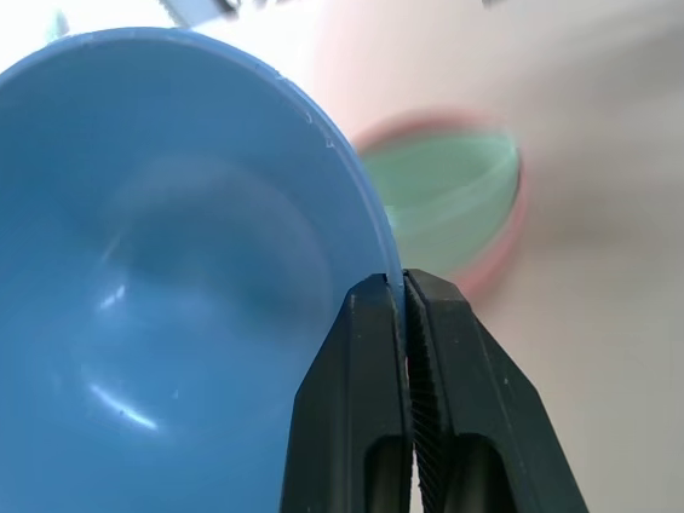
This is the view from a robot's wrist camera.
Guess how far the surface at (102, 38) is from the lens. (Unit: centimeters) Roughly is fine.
around 9 cm
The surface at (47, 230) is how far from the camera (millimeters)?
around 134 mm
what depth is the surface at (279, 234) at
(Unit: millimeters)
around 130 mm
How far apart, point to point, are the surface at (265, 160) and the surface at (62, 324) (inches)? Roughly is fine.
around 3 in
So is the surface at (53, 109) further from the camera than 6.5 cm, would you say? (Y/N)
Y
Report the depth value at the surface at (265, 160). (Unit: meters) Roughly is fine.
around 0.12 m
